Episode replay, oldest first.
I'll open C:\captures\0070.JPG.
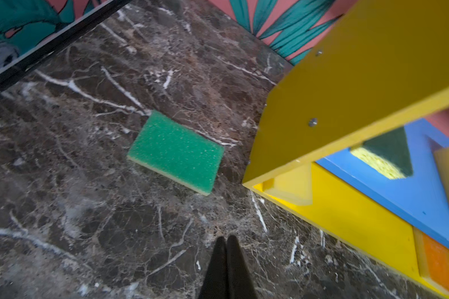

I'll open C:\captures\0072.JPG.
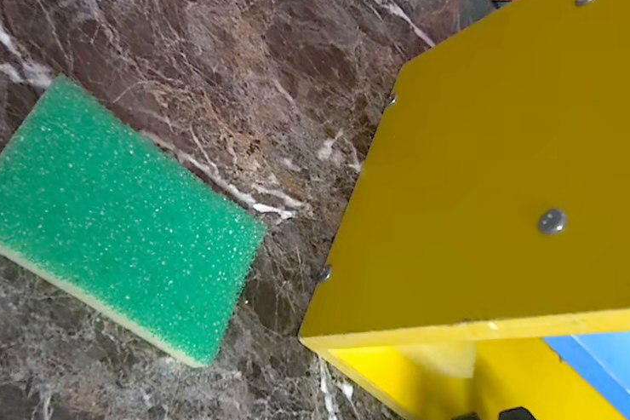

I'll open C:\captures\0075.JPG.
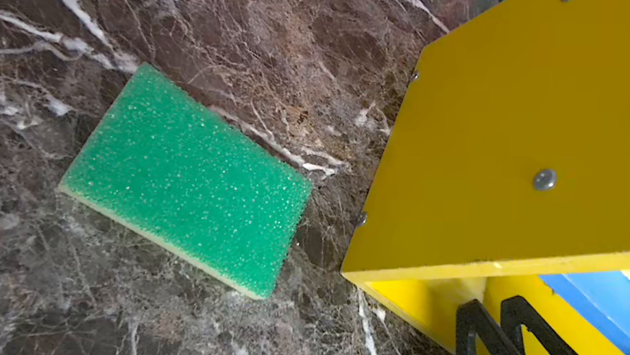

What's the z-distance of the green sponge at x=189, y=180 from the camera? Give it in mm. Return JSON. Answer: {"value_mm": 235}
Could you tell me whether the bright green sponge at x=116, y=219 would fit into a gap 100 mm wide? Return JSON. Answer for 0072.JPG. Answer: {"value": true}
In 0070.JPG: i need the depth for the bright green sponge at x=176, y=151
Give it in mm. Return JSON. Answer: {"value_mm": 255}
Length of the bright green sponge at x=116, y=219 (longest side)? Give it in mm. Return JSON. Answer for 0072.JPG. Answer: {"value_mm": 113}
